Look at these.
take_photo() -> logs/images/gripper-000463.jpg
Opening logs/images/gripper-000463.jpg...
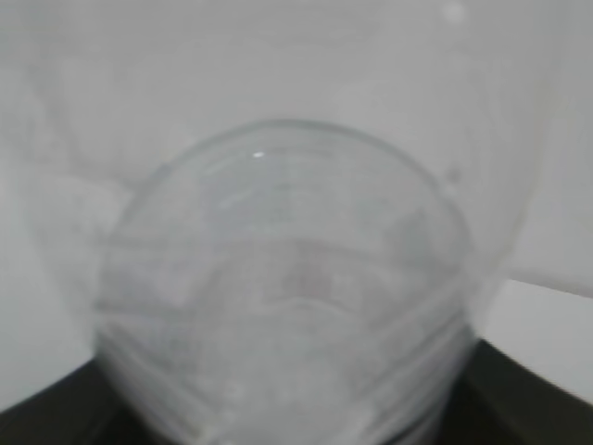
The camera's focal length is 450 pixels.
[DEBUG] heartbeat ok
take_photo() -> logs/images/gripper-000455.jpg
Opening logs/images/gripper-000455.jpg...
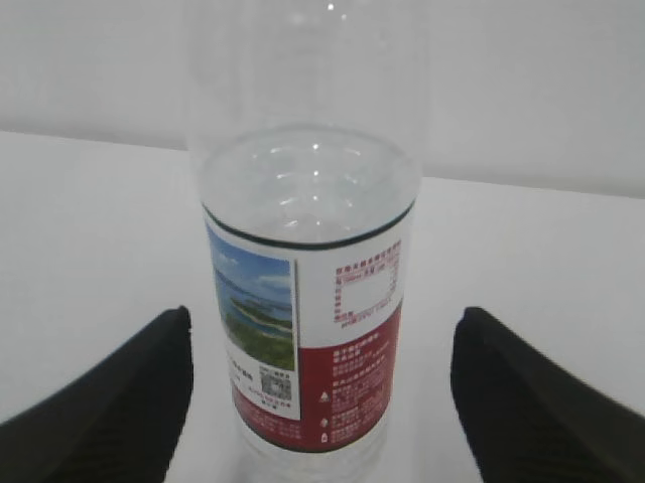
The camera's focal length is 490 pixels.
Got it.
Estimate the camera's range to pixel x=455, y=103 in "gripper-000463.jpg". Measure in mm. 336 mm
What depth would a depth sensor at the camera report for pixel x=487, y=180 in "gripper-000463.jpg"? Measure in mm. 363 mm
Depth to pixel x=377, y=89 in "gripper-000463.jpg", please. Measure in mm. 343 mm
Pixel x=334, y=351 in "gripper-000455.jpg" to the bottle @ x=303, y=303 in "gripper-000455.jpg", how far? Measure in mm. 22 mm
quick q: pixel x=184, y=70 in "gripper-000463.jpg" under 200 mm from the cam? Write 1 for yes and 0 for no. 0
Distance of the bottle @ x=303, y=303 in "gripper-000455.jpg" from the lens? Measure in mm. 130 mm
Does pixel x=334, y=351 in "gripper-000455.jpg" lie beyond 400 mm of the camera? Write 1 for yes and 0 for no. 0
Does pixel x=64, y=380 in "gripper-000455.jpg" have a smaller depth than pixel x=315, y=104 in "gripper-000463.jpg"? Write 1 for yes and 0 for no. 1
